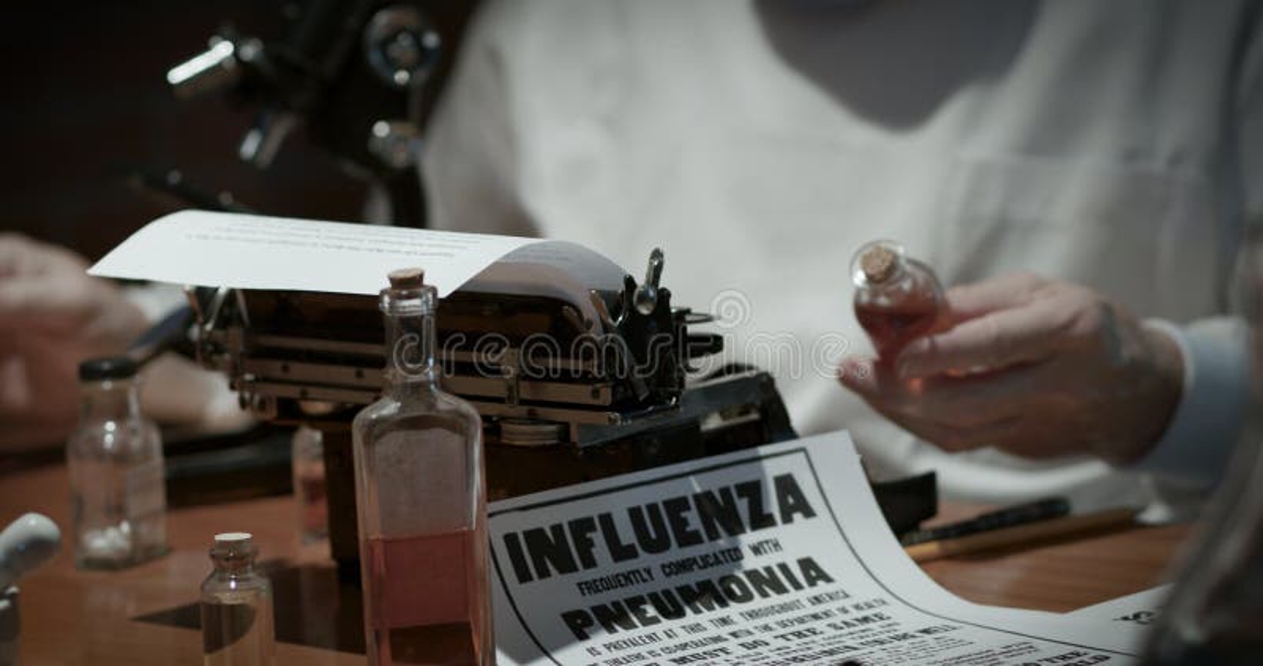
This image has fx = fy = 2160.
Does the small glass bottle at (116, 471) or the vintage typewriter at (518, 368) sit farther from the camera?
I'd go with the small glass bottle.
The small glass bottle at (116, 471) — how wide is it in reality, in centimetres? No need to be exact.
Best guess: 5 centimetres.
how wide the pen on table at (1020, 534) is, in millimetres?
8 millimetres
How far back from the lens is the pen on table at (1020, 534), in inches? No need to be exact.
Somewhere near 44 inches.
